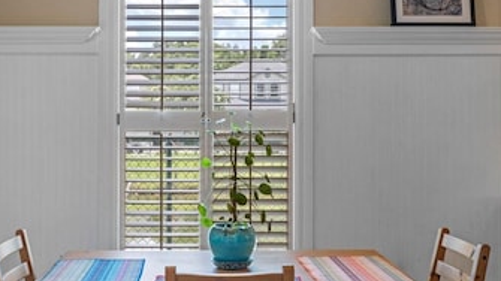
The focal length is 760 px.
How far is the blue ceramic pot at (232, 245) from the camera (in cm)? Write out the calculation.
Edges: (232, 221), (232, 270)
Real span ≈ 16.9 cm
Apparent span = 270 - 221 = 49 px
Depth = focal length · real span / apparent span = 760 · 16.9 / 49 = 262.1 cm
